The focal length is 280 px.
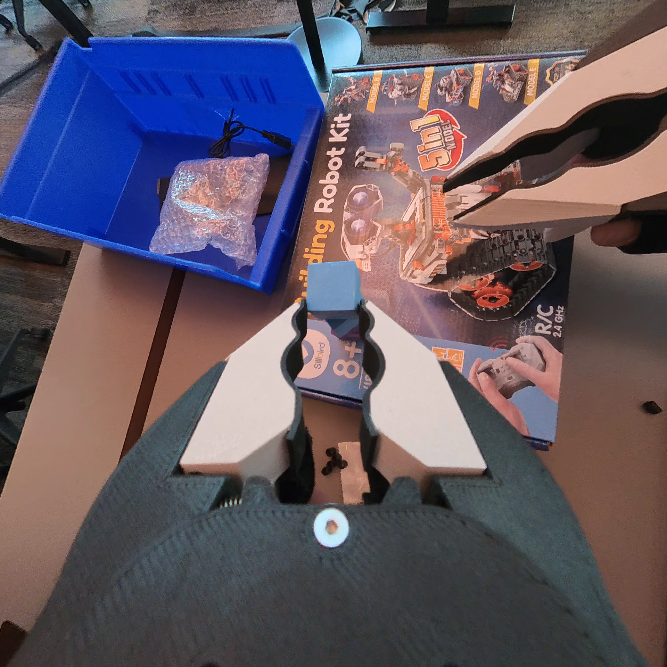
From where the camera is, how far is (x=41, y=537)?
33.1 cm

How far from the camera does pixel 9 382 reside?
132.3 cm

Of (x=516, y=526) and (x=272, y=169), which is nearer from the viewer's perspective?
(x=516, y=526)

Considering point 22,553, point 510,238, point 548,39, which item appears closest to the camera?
point 510,238

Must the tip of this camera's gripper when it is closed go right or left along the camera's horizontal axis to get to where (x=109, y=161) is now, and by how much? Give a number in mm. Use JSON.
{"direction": "left", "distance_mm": 293}

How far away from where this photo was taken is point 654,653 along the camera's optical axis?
208mm

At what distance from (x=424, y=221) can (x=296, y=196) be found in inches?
5.22

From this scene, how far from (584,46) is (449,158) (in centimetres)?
141.7

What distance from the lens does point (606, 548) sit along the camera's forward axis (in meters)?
0.224

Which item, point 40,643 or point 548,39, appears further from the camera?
point 548,39

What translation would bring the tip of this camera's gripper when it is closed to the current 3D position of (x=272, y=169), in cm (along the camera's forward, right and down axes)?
(19.1, -7.5, -18.6)

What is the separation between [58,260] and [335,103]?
1719mm

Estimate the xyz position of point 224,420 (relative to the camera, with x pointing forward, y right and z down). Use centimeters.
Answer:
(7.3, -2.9, 2.3)

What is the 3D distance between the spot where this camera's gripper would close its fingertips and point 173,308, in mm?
278

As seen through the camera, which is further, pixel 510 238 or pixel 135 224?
pixel 135 224

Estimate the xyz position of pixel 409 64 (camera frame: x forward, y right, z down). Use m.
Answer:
(0.263, 0.072, -0.253)

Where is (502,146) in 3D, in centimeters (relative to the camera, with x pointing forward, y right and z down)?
(13.2, 8.0, -8.9)

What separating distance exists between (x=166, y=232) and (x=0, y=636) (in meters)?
0.501

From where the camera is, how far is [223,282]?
13.20 inches

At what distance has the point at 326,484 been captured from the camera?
0.275 meters

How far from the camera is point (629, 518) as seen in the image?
0.734 feet

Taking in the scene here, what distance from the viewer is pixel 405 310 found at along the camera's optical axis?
22.8 cm

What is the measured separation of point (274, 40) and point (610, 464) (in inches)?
18.04

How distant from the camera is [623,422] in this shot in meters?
0.234

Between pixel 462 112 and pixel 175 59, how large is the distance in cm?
29.1

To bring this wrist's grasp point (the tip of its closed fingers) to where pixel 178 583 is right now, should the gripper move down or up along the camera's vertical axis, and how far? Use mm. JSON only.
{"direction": "down", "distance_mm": 54}

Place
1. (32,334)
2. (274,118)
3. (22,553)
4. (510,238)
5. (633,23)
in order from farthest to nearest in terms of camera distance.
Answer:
(32,334)
(22,553)
(274,118)
(510,238)
(633,23)
